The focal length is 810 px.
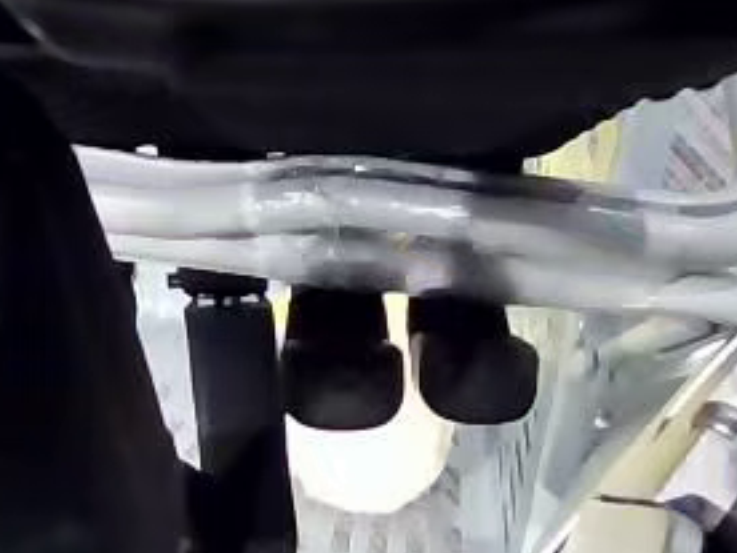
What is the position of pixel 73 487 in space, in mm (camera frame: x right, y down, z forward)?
(-21, 15, 56)

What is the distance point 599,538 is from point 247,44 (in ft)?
0.287

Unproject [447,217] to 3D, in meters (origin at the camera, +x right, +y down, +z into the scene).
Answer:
(0.009, -0.007, 0.095)

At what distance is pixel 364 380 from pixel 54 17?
71 millimetres

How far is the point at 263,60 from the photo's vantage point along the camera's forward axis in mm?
61

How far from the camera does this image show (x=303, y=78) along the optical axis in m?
0.064

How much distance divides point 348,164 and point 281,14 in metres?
0.035

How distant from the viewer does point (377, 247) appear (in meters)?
0.098

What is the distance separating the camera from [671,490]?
4.37 inches

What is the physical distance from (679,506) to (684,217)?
1.52 inches

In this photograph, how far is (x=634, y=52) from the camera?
6.4 cm

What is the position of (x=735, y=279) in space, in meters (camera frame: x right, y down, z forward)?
(0.050, 0.000, 0.110)

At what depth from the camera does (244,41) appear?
5.9 centimetres

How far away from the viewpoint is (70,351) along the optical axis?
5.5cm

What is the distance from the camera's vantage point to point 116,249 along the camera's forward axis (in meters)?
0.102

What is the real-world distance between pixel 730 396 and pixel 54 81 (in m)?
0.097

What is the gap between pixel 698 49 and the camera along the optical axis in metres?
0.066
